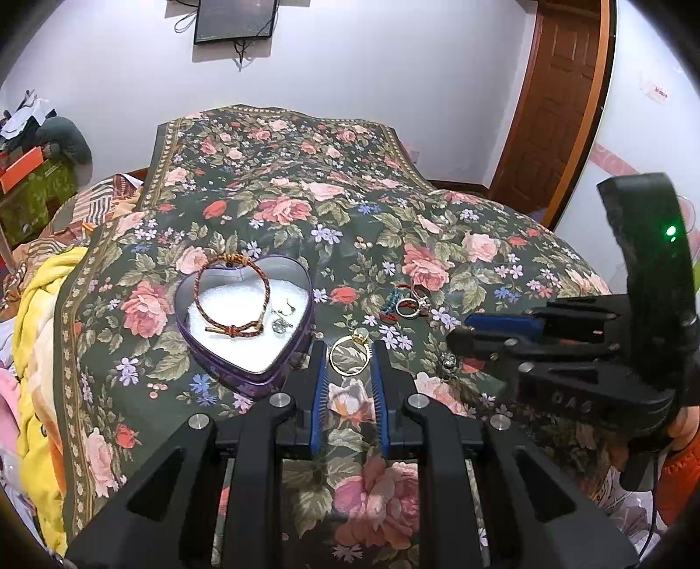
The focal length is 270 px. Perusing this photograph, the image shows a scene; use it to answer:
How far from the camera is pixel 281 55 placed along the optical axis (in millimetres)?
997

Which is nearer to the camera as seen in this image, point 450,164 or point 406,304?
point 406,304

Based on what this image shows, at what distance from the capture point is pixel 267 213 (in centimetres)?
25.9

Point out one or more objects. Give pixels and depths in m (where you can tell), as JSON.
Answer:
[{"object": "wooden door", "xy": [551, 105]}, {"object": "small silver charm", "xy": [279, 324], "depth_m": 0.169}, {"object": "yellow blanket", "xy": [35, 328]}, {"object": "purple heart-shaped tin", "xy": [302, 346], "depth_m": 0.171}, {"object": "pale pearl", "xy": [350, 355], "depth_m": 0.186}, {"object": "braided red-and-gold bracelet", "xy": [232, 297]}]

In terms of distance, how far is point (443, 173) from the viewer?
1.952m

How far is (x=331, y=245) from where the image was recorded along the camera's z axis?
0.249 m

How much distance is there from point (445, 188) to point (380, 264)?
207.9cm

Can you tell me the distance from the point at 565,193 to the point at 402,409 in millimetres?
1386

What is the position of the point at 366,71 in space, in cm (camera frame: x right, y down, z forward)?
(8.8, -121.9, 120.5)

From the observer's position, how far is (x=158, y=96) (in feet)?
2.838

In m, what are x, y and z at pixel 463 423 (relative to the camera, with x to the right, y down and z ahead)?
(0.034, 0.043, 0.069)

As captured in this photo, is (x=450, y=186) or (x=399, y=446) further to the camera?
(x=450, y=186)

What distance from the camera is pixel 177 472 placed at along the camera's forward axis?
4.7 centimetres

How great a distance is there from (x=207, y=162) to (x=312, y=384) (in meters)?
0.590

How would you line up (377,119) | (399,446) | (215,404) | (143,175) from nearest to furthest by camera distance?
(399,446) < (215,404) < (143,175) < (377,119)

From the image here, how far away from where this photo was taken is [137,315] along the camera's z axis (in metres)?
0.164

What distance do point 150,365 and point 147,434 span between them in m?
0.055

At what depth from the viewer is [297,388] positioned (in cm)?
8.7
